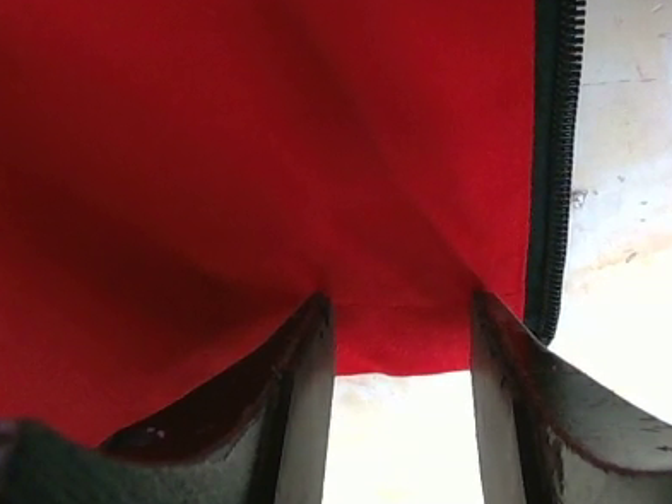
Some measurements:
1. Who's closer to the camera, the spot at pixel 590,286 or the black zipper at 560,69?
The black zipper at 560,69 is closest.
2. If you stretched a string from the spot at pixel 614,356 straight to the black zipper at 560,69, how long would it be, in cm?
They're about 7.7 centimeters apart.
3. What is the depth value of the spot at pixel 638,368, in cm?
Around 15.8 centimeters.
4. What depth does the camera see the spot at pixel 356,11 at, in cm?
Roughly 10.6 centimeters from the viewpoint.
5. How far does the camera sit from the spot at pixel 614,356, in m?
Its depth is about 0.156 meters.
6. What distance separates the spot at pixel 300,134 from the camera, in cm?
Close to 12.1 centimeters.
